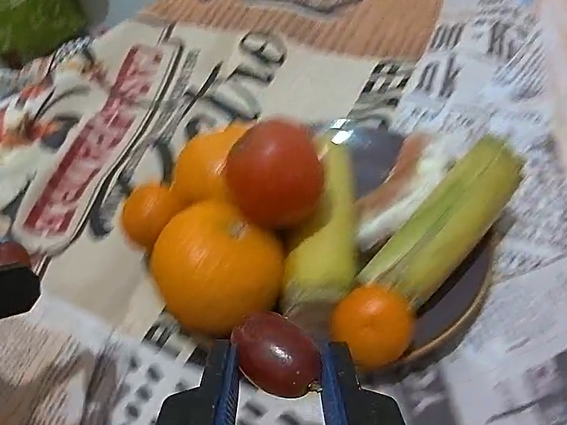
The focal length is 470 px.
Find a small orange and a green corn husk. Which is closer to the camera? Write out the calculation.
Small orange: at (373, 317), depth ≈ 18.5 cm
Green corn husk: at (462, 208), depth ≈ 21.4 cm
Depths: 18.5 < 21.4
Closer: small orange
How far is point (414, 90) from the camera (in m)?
0.354
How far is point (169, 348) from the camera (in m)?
0.235
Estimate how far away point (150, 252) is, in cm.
24.3
